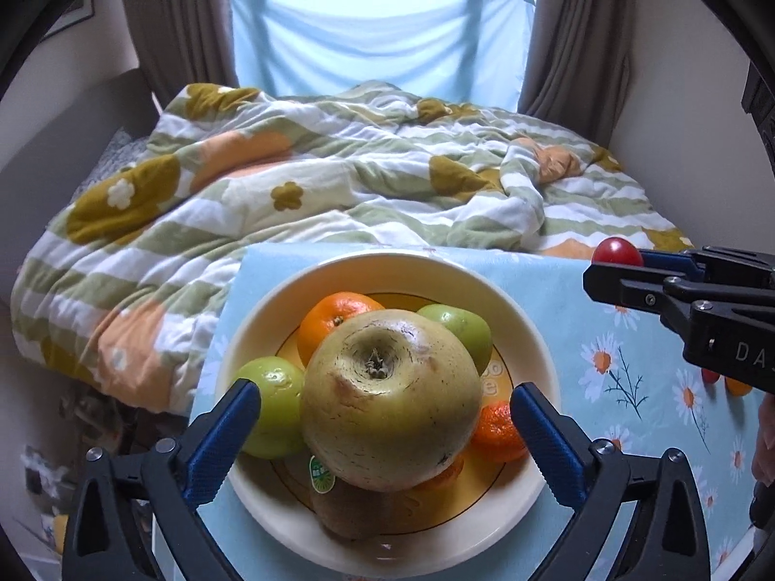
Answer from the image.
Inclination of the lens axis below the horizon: 53°
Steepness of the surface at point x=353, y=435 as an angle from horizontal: 41°
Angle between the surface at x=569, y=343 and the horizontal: 0°
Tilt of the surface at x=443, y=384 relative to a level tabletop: 23°
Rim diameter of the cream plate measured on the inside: 185 millimetres
